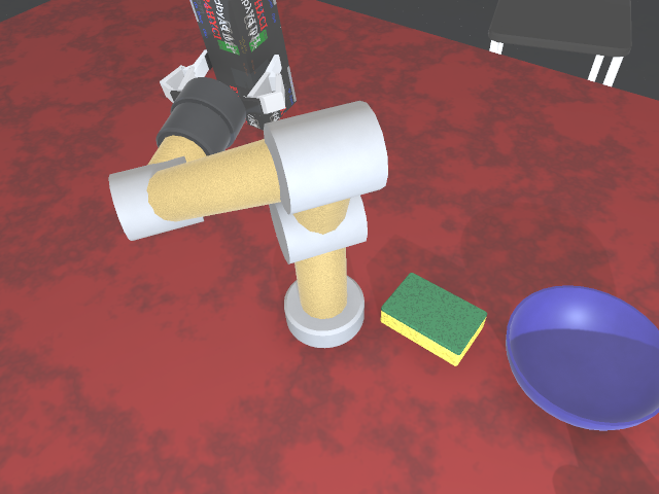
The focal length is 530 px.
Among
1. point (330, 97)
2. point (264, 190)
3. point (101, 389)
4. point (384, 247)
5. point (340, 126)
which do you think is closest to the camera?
point (340, 126)

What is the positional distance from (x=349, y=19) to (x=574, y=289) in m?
0.851

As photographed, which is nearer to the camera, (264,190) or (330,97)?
(264,190)

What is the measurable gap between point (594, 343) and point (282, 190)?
42.1 cm

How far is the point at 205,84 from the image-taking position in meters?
0.627

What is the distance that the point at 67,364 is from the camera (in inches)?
25.08

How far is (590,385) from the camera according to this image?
58.7 centimetres

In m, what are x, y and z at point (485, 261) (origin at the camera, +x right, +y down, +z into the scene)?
(0.210, 0.020, 0.715)

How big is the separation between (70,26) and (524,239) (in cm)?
112.3

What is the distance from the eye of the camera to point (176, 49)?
3.733 feet

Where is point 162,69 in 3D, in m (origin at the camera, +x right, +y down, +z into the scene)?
(-0.342, -0.363, 1.086)

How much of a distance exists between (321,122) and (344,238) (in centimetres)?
14.3

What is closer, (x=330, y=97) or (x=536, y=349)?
(x=536, y=349)

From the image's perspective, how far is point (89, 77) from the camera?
42.40 inches

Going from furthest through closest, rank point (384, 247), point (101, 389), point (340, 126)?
1. point (384, 247)
2. point (101, 389)
3. point (340, 126)

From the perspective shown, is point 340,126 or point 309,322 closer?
point 340,126

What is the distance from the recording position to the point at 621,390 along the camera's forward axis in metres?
0.575

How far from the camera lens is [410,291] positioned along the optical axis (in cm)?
64.9

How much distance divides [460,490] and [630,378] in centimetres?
22.7

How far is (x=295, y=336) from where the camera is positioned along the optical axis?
0.643 metres

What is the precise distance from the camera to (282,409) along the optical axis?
1.930 feet

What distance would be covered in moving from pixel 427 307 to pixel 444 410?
11.9cm

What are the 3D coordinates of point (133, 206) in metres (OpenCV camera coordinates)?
(-0.201, -0.042, 0.543)
